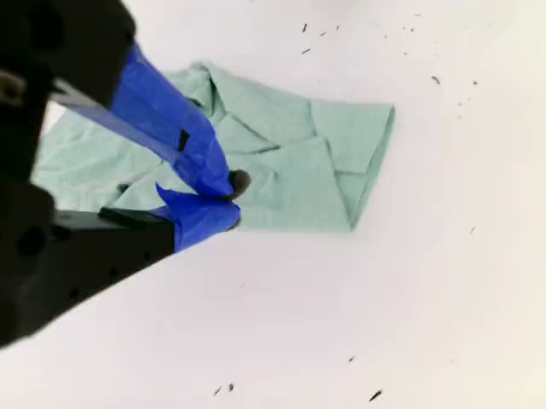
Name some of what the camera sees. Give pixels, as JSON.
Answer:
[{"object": "shirt", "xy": [325, 163]}]

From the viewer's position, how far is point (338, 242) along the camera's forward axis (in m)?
0.280
